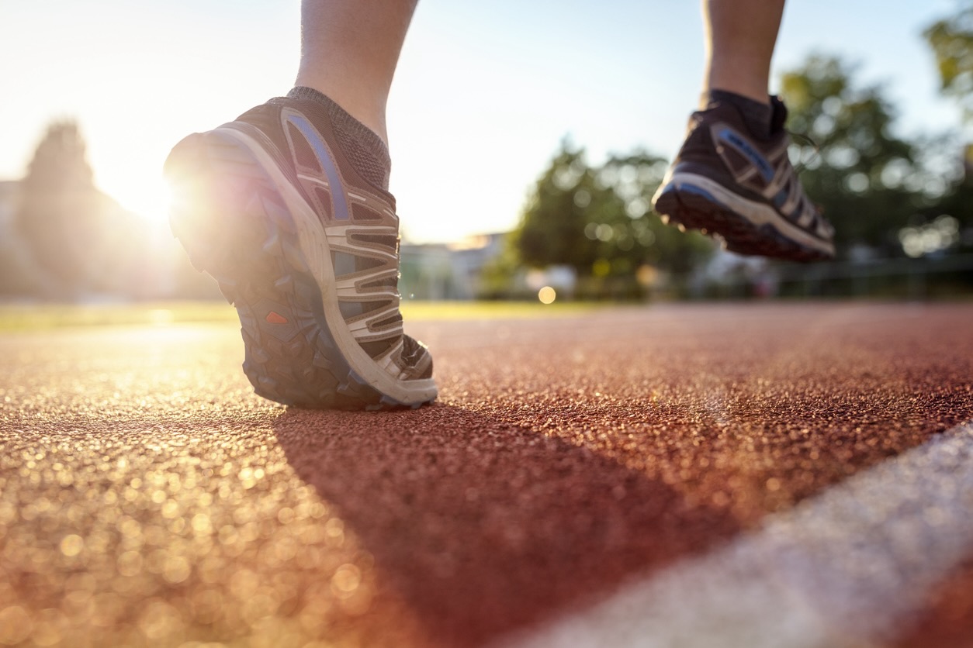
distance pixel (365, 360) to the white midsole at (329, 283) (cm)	6.5
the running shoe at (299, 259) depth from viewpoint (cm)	64.4
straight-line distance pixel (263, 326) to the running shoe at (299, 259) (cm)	6.3
